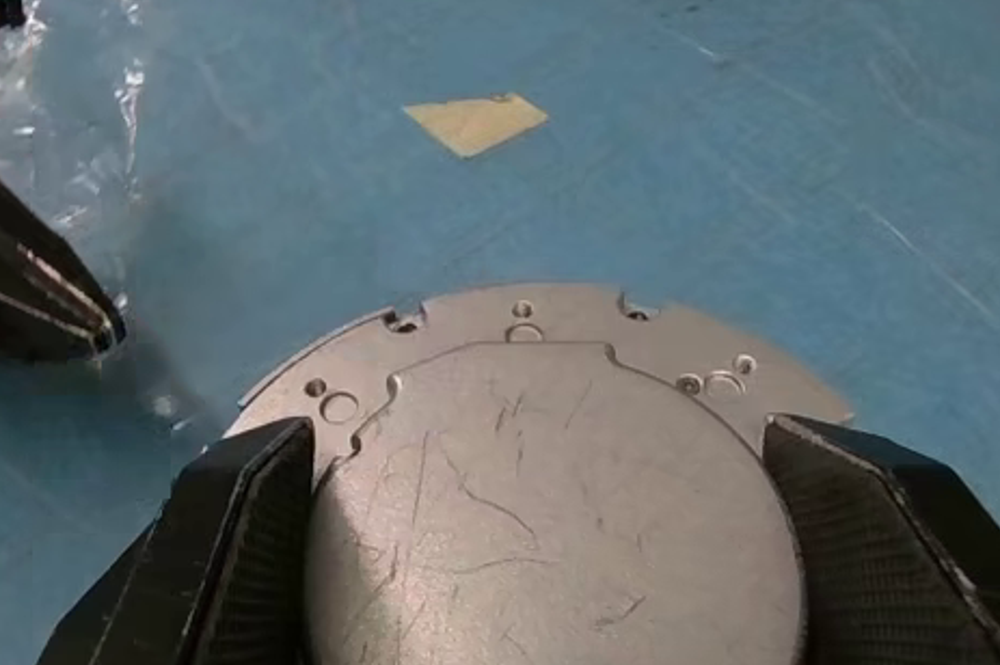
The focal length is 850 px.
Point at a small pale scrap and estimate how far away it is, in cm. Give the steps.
Position in the image: (474, 124)
Opposite edges: (429, 132), (547, 117)
Span in pixels = sqrt((547 - 429)^2 + (132 - 117)^2) = 119 px
Physical span: about 3.0 cm
Distance from the camera = focal length * physical span / span in pixels = 850 * 3.0 / 119 = 21.4 cm
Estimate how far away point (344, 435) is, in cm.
10.7
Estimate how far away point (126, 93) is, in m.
0.243
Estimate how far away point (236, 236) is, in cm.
20.1
